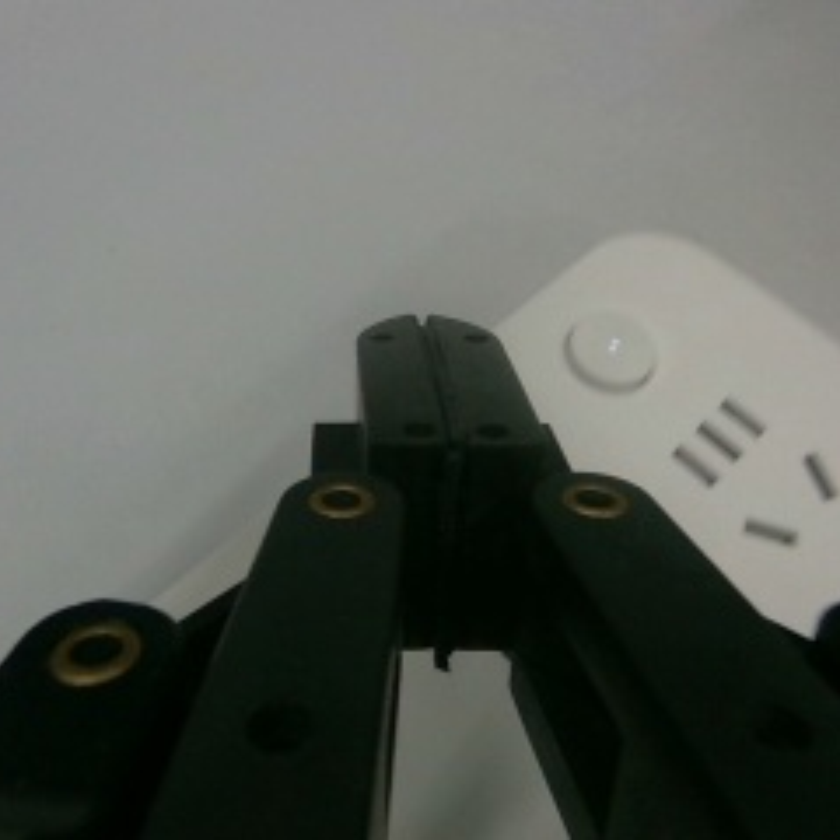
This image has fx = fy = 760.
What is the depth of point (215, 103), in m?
0.204
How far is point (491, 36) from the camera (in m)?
0.218
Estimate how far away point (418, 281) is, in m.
0.175
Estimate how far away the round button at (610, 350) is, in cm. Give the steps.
Physical span ≈ 1.5 cm
Opposite edges: (581, 321), (643, 382)
Span in pixels = √((643 - 581)² + (382 - 321)²) = 87 px
Depth = focal length × physical span / span in pixels = 760 × 1.5 / 87 = 13.1 cm
